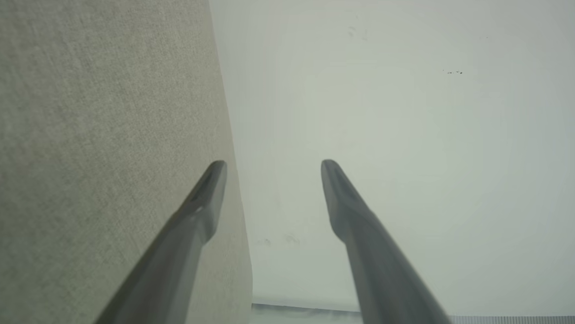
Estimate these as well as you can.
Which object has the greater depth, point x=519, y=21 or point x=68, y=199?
Point x=519, y=21.
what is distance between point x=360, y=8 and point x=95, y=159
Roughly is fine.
57 cm.
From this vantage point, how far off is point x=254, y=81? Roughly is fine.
61 cm.
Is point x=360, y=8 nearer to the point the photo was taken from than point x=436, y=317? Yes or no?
No.
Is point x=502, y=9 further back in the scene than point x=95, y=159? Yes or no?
Yes.
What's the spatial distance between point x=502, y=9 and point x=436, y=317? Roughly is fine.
71 cm.
